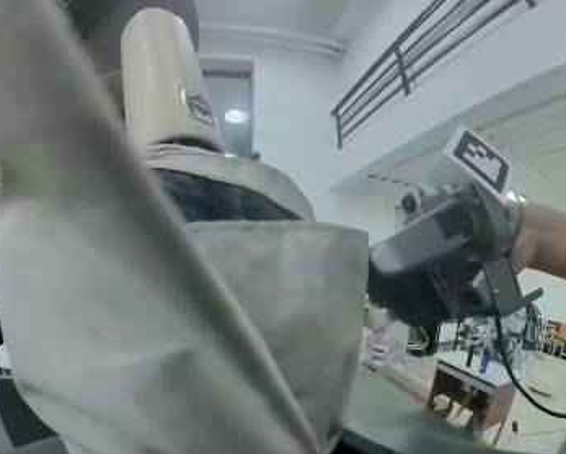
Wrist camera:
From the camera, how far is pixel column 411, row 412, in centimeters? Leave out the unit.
157.8
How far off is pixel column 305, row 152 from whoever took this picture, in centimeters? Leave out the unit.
373.1
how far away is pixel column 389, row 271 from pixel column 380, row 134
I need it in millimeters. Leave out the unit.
3198
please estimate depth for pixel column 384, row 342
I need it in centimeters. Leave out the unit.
308.4
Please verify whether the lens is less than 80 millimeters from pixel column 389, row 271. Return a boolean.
False
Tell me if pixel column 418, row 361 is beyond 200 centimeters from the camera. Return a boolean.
True
